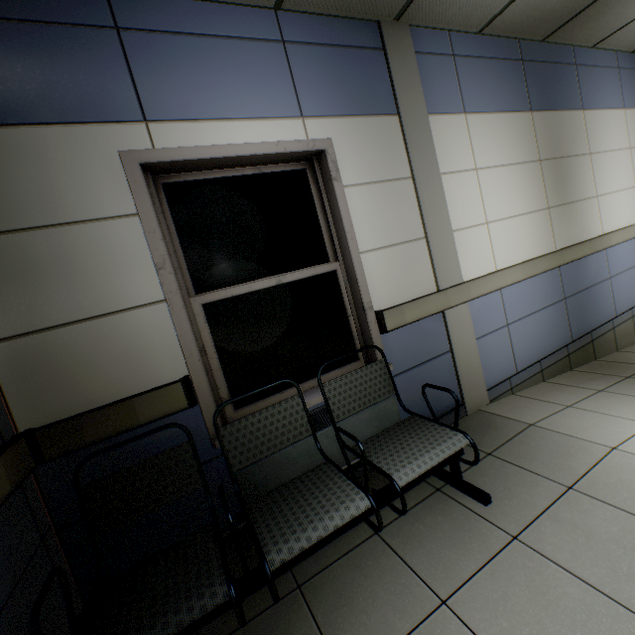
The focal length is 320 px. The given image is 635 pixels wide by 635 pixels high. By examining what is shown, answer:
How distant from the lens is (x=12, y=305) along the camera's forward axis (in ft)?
5.10

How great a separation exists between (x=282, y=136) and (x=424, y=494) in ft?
8.30

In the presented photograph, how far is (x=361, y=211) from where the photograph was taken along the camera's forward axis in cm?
241

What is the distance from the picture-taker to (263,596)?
64.2 inches

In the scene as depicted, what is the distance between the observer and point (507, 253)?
10.2ft

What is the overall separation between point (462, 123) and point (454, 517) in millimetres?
3122

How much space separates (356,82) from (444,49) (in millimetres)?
1077

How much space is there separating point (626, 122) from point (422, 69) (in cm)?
348

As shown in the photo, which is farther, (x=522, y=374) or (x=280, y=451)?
(x=522, y=374)

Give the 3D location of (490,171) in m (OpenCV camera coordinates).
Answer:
(1.64, -1.39, 3.02)

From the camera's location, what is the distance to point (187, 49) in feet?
6.23

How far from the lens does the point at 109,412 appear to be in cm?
167

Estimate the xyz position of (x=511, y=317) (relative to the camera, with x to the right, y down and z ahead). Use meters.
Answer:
(1.91, 0.00, 3.12)

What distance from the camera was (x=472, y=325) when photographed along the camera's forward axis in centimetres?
285

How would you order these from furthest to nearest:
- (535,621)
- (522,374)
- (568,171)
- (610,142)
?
1. (610,142)
2. (568,171)
3. (522,374)
4. (535,621)

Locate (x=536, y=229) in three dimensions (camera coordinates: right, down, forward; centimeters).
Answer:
(228, -91, 330)

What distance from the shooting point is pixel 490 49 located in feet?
9.95

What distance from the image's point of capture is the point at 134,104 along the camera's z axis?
1782mm

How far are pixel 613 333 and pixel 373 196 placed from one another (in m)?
3.69

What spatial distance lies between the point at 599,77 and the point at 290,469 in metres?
5.60

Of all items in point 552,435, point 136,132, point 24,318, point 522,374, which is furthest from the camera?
point 522,374

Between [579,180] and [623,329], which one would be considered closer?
[579,180]

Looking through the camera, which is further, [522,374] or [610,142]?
[610,142]
